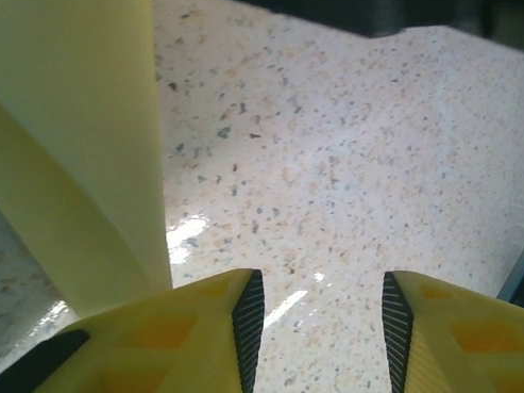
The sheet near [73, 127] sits 6.7cm from the gripper's fingertips.
